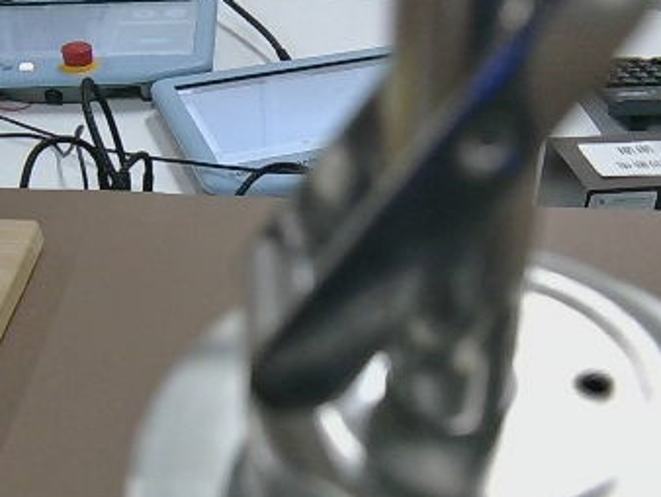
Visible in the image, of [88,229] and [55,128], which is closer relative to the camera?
[88,229]

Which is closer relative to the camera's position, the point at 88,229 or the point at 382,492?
the point at 382,492

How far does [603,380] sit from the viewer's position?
120 mm

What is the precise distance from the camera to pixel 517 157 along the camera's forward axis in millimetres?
97

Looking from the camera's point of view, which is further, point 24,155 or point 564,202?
point 24,155

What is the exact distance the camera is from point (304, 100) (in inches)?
32.34

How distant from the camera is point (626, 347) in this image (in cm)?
12.5

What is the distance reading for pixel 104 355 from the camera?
41.4cm

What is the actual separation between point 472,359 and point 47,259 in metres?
0.403

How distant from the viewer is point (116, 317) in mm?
437

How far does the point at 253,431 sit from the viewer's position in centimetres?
11.7

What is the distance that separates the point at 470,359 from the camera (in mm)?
109

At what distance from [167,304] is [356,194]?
35.2 cm

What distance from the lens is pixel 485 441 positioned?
11.1cm

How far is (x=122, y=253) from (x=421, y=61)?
404 mm

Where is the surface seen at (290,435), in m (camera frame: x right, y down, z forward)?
(-0.005, 0.024, 0.113)

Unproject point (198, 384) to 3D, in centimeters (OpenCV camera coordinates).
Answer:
(-2.0, 2.1, 13.8)

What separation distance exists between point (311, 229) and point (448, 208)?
0.72 inches

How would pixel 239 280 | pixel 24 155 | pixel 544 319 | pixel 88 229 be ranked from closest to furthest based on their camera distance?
pixel 544 319 < pixel 239 280 < pixel 88 229 < pixel 24 155

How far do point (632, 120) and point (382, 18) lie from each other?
36.2 cm

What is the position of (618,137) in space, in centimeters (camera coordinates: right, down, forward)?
(21.9, -8.4, 69.1)

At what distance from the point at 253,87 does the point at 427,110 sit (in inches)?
29.98

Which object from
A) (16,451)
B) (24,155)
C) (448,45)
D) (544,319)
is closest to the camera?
(448,45)
